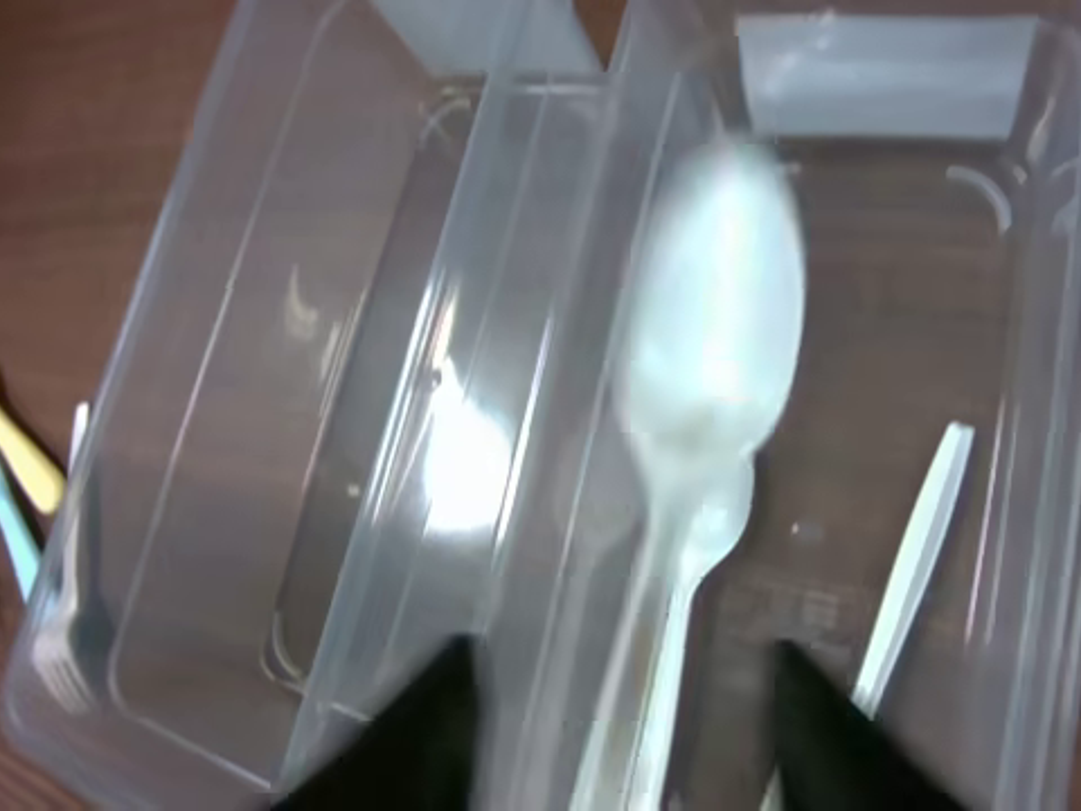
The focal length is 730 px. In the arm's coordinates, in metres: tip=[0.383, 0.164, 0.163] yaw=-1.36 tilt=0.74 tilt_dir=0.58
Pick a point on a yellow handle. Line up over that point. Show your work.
Yellow handle: pixel (32, 469)
Spot straight below the gripper: (781, 621)
Error right in the picture ≈ -0.399 m
Error up in the picture ≈ 0.071 m
Picture right, in the arm's axes = (cos(yaw), sin(yaw)) = (cos(-1.36), sin(-1.36)) = (0.209, -0.978)
Picture up, in the arm's axes = (-sin(yaw), cos(yaw)) = (0.978, 0.209)
Move = error right × picture right + error up × picture up = -0.399 × (0.209, -0.978) + 0.071 × (0.978, 0.209) = (-0.014, 0.405) m
Target = tip + move = (0.383, 0.164) + (-0.014, 0.405) = (0.369, 0.569) m
Length of the move = √((-0.014)² + 0.405²) = 0.405 m
Lined up before moving (within 0.02 m)? 0.405 ≥ 0.02, so no
